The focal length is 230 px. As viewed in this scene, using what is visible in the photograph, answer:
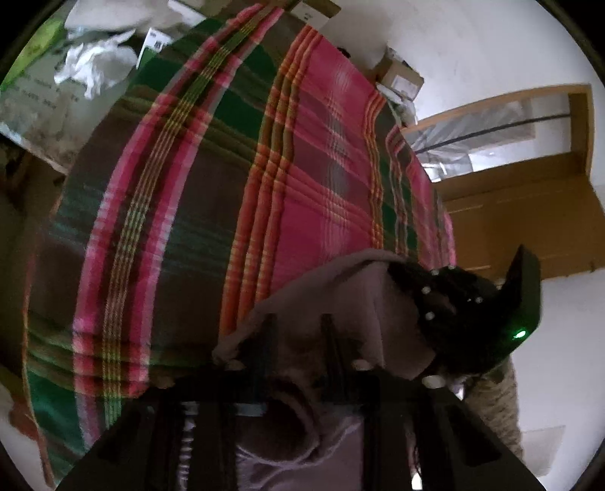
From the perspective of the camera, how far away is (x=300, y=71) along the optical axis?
0.627ft

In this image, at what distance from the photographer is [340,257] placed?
18.3 centimetres

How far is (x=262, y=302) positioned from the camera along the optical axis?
0.437 feet

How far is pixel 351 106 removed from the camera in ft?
0.836

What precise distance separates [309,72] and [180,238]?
234mm

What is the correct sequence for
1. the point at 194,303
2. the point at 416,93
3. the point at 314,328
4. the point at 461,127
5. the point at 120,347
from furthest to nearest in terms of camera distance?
the point at 461,127 > the point at 416,93 > the point at 314,328 > the point at 194,303 > the point at 120,347

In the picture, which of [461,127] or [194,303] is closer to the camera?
[194,303]

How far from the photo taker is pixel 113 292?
0.255 feet

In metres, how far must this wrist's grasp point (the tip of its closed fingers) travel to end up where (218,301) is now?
0.047

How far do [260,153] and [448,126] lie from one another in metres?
1.812

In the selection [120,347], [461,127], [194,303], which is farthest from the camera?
[461,127]

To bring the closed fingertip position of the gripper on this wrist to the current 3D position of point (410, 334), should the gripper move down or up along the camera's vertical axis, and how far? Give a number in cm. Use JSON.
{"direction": "down", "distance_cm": 3.6}

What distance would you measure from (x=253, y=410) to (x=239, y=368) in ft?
0.057

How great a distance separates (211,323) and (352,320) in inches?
3.67

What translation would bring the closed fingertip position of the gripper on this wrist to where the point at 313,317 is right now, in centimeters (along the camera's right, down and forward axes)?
(0.8, 0.2, 1.6)

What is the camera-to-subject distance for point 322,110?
0.680 feet

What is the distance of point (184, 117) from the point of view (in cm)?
10.6

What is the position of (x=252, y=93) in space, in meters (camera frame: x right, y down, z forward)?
(-0.037, -0.129, 0.145)

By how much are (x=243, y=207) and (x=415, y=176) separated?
14.92 inches

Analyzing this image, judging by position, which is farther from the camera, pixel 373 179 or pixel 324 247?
pixel 373 179

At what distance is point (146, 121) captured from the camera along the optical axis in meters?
0.089

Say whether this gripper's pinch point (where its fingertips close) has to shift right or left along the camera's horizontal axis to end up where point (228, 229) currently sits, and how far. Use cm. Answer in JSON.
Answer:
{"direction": "left", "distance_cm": 4.0}

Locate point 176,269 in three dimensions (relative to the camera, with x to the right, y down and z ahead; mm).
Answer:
(-60, 5, 102)

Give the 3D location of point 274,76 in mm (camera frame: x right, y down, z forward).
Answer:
(-24, -168, 164)

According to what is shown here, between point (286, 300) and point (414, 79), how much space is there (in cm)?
121.1

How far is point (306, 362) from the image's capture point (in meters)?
0.121

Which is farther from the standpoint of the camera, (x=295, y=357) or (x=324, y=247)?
(x=324, y=247)
